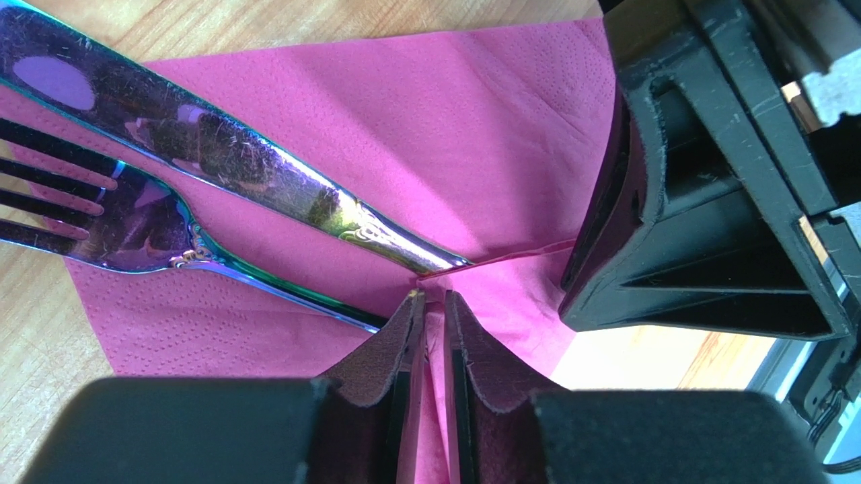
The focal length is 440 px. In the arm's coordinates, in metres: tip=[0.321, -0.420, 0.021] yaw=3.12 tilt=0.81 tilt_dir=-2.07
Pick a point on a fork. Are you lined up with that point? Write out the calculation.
Fork: at (130, 230)
Spot straight below the gripper: (426, 296)
Error right in the image ~ -0.086 m
Error up in the image ~ 0.028 m
Image right, in the arm's axes = (cos(yaw), sin(yaw)) = (cos(3.12), sin(3.12)) = (-1.000, 0.022)
Image up, in the arm's axes = (-sin(yaw), cos(yaw)) = (-0.022, -1.000)
Move = error right * image right + error up * image up = -0.086 * (-1.000, 0.022) + 0.028 * (-0.022, -1.000) = (0.085, -0.030) m
Goal = tip + move = (0.321, -0.420) + (0.085, -0.030) = (0.406, -0.450) m
Distance to move = sqrt(0.085**2 + (-0.030)**2) = 0.090 m
Lined up (within 0.02 m)? 0.090 >= 0.02, so no
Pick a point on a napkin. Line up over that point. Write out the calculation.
Napkin: at (449, 122)
Spot straight below the gripper: (426, 296)
Error right in the image ~ 0.007 m
Error up in the image ~ 0.060 m
Image right, in the arm's axes = (cos(yaw), sin(yaw)) = (cos(3.12), sin(3.12)) = (-1.000, 0.022)
Image up, in the arm's axes = (-sin(yaw), cos(yaw)) = (-0.022, -1.000)
Move = error right * image right + error up * image up = 0.007 * (-1.000, 0.022) + 0.060 * (-0.022, -1.000) = (-0.008, -0.060) m
Goal = tip + move = (0.321, -0.420) + (-0.008, -0.060) = (0.313, -0.480) m
Distance to move = sqrt((-0.008)**2 + (-0.060)**2) = 0.061 m
Lined up before moving (within 0.02 m)? 0.061 >= 0.02, so no
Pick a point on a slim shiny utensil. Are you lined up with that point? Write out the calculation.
Slim shiny utensil: at (61, 68)
Spot straight below the gripper: (426, 296)
Error right in the image ~ -0.094 m
Error up in the image ~ 0.066 m
Image right, in the arm's axes = (cos(yaw), sin(yaw)) = (cos(3.12), sin(3.12)) = (-1.000, 0.022)
Image up, in the arm's axes = (-sin(yaw), cos(yaw)) = (-0.022, -1.000)
Move = error right * image right + error up * image up = -0.094 * (-1.000, 0.022) + 0.066 * (-0.022, -1.000) = (0.093, -0.068) m
Goal = tip + move = (0.321, -0.420) + (0.093, -0.068) = (0.414, -0.488) m
Distance to move = sqrt(0.093**2 + (-0.068)**2) = 0.115 m
Lined up (within 0.02 m)? 0.115 >= 0.02, so no
